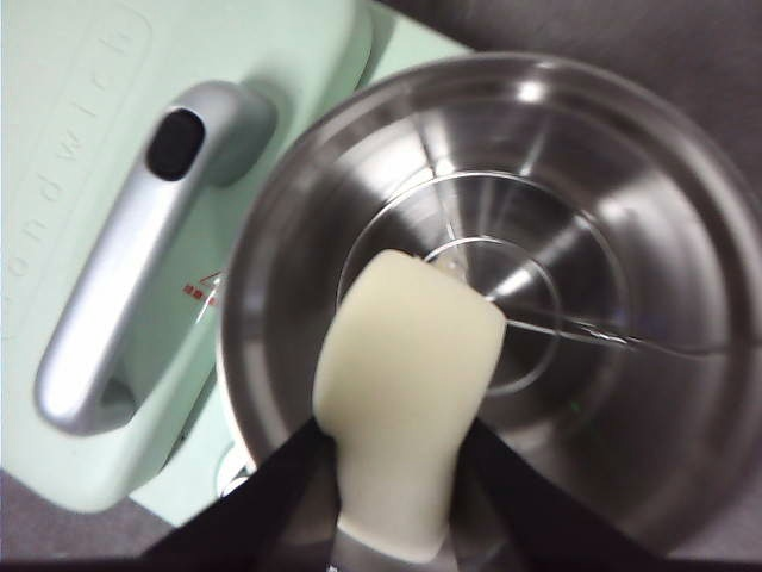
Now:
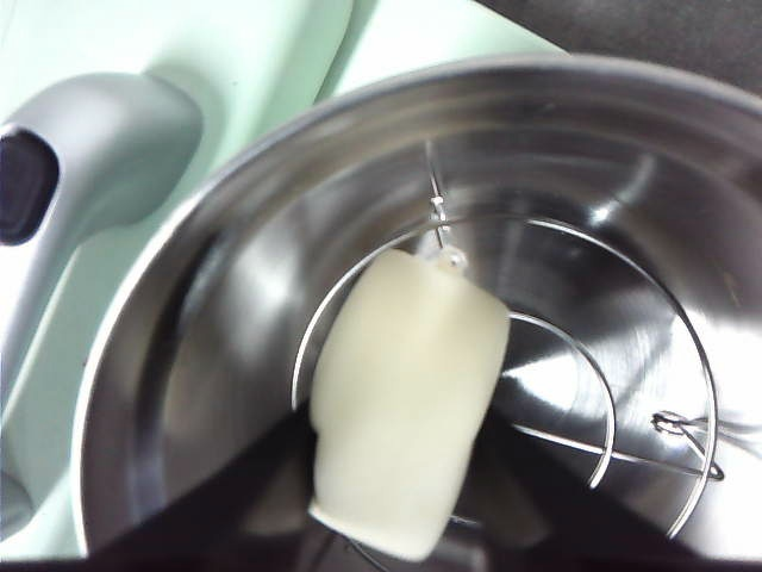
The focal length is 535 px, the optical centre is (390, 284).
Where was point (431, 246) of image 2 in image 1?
[432, 202]
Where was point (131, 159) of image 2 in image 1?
[240, 134]
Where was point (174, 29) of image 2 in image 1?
[261, 56]
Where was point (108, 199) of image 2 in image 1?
[225, 159]
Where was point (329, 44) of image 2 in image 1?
[360, 69]
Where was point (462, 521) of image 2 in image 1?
hidden
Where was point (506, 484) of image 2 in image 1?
on the gripper
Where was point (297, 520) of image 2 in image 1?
on the gripper
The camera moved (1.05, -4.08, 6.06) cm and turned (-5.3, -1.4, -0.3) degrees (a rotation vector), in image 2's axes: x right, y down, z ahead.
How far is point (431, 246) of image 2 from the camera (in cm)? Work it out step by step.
In image 1: (432, 202)
Lens distortion: small
Without the rotation = (432, 202) rotated by (5.3, 1.4, 0.3) degrees = (447, 150)
Shift in y = 150 - 246 = -96 px
Pixels from centre = 150 - 284 = -134 px
Depth = (focal length × move down - pixels from centre × move ahead) / shift = (535 × (-4.08) - (-134) × 6.06) / (-96) = (-2182.8 - (-812.04)) / (-96) = -1370.76 / (-96) = 14.3 cm
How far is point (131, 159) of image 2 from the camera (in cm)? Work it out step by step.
In image 1: (240, 134)
Lens distortion: small
Without the rotation = (240, 134) rotated by (5.3, 1.4, 0.3) degrees = (251, 79)
Shift in x = 251 - 131 = 120 px
Pixels from centre = 251 - 390 = -139 px
Depth = (focal length × move right - pixels from centre × move ahead) / shift = (535 × 1.05 - (-139) × 6.06) / 120 = (561.75 - (-842.34)) / 120 = 1404.09 / 120 = 11.7 cm
